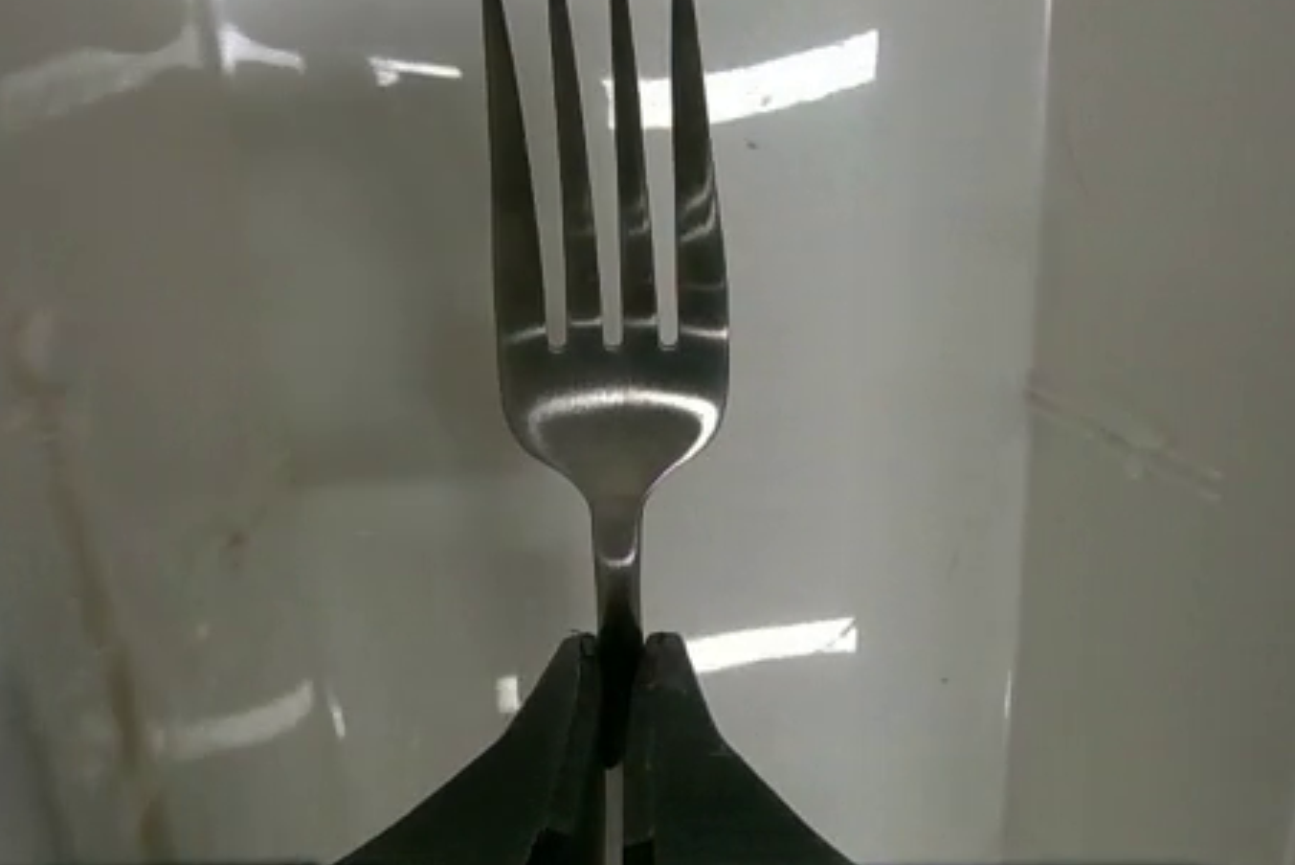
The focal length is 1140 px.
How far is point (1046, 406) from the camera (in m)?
0.184
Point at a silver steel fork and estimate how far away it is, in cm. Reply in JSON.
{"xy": [615, 406], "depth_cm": 13.0}
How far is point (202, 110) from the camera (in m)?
0.150
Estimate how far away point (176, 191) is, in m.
0.144
